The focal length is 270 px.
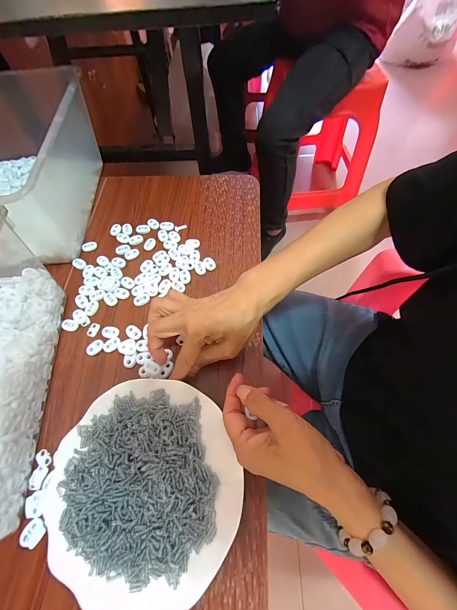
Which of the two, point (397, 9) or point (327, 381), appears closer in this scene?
point (327, 381)

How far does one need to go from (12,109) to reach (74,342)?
444 millimetres

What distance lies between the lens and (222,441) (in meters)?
0.28

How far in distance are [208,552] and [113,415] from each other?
152 millimetres

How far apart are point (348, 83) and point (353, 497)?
86.1 cm

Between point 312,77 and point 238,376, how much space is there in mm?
752

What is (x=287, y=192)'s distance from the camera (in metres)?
0.85

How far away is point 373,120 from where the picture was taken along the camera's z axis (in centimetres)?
80.7

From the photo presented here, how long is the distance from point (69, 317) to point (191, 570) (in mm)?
308

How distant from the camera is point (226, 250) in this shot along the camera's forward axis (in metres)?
0.42

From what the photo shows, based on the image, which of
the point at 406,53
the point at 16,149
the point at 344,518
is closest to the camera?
the point at 344,518

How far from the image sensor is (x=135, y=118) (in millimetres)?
1573

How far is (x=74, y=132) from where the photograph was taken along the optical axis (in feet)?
1.46

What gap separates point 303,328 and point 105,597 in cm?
40.4

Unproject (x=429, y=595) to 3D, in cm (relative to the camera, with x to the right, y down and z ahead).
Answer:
(14.0, 20.1, 19.4)

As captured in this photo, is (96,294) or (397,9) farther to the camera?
(397,9)

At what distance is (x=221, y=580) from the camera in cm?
24.6

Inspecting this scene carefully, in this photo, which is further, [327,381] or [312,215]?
[312,215]

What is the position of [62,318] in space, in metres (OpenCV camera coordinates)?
(-0.228, 0.017, 0.362)

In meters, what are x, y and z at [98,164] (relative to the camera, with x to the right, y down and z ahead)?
(-0.252, -0.272, 0.505)

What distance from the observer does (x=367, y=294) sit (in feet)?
1.67

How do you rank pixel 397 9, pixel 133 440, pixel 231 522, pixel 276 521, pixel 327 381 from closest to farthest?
pixel 231 522, pixel 133 440, pixel 276 521, pixel 327 381, pixel 397 9

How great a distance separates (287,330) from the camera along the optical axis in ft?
1.62
